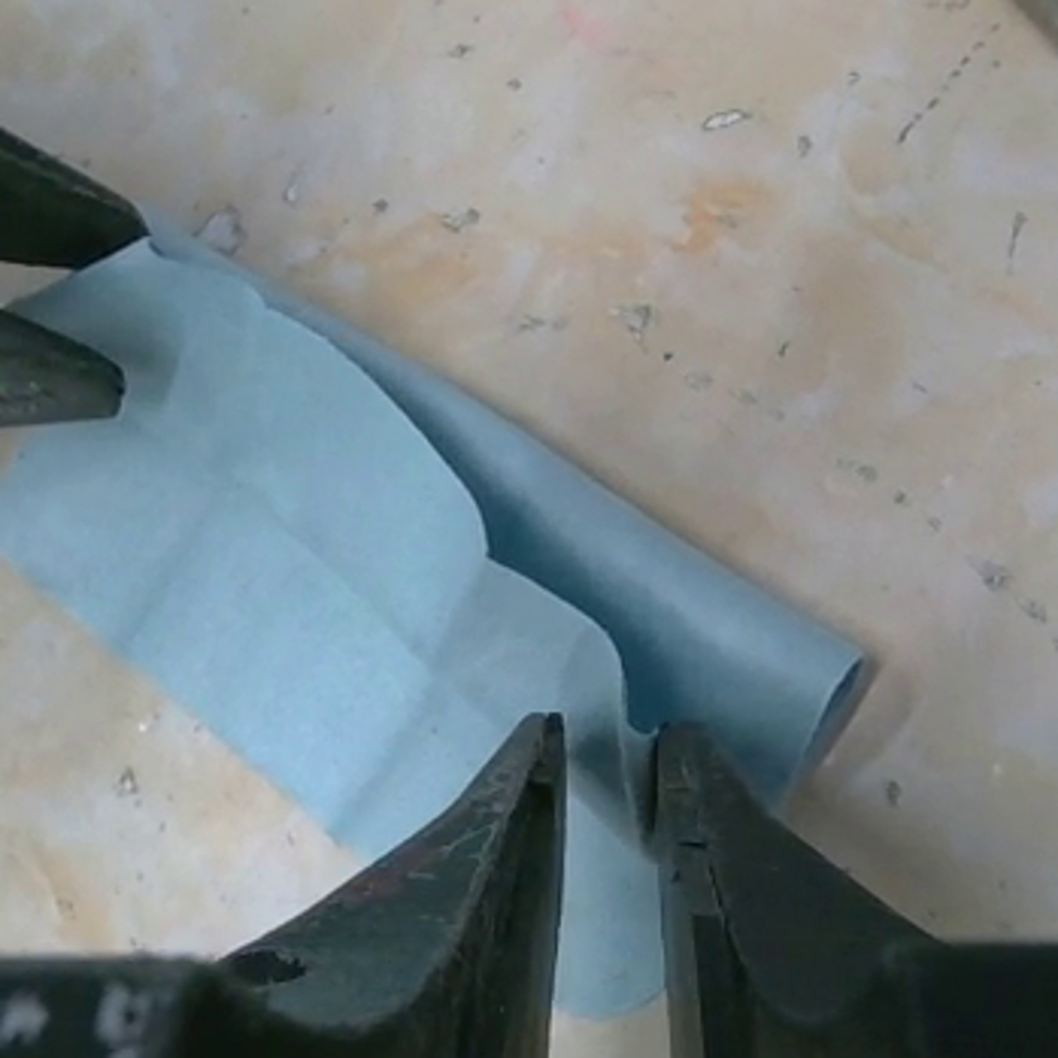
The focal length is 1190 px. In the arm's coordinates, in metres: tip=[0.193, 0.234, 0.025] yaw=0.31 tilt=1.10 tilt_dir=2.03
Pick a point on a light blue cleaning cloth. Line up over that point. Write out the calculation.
Light blue cleaning cloth: at (356, 568)
Where the gripper would land: (615, 747)
Offset right in the image ≈ -0.042 m
Offset up in the image ≈ 0.027 m
Image right, in the arm's axes = (cos(yaw), sin(yaw)) = (cos(0.31), sin(0.31)) = (0.952, 0.305)
Image up, in the arm's axes = (-sin(yaw), cos(yaw)) = (-0.305, 0.952)
Move = offset right · image right + offset up · image up = -0.042 · (0.952, 0.305) + 0.027 · (-0.305, 0.952) = (-0.048, 0.013) m
New position = tip + move = (0.193, 0.234) + (-0.048, 0.013) = (0.145, 0.247) m
Length of the move = √((-0.048)² + 0.013²) = 0.050 m
Already lined up (within 0.02 m)? 0.050 ≥ 0.02, so no
